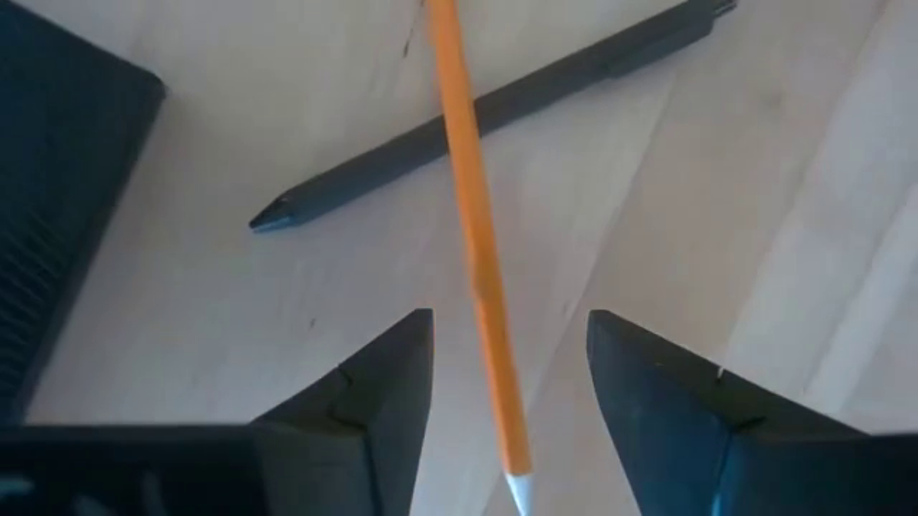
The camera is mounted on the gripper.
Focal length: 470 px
**Question:** What lateral correction lines the TCP up with the orange pencil, in meters? Return JSON. Positive means left.
**Answer:** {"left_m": 0.007}

**Question:** if the hand moves 0.02 m straight ahead, does it still fall short of the black pen
Return JSON.
**Answer:** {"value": true}

**Question:** To line the hand up with the black pen, how far left or right, and how far up or down, in meters? Return JSON. Use signs: + is left and down.
**Answer:** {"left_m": -0.052, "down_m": -0.071}

